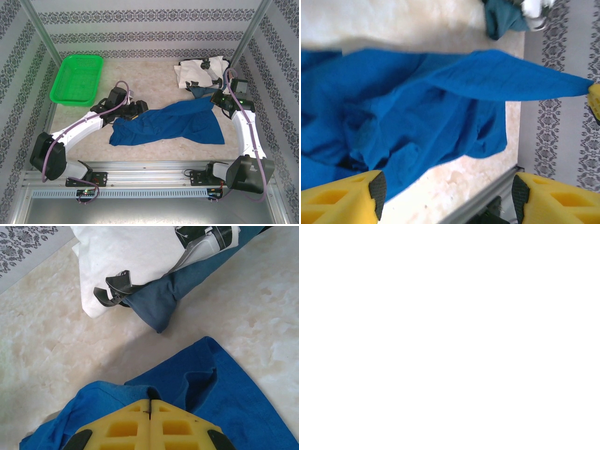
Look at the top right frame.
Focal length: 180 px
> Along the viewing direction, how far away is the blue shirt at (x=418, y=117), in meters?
Roughly 0.267 m.
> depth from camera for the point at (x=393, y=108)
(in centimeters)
Roughly 23.9 cm.
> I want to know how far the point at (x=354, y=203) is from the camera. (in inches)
Roughly 2.6 in.
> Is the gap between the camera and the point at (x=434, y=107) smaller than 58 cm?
Yes.
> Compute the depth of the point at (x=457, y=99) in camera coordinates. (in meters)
Roughly 0.315 m.
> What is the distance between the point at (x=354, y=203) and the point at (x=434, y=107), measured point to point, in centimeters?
Roughly 22.4 cm.
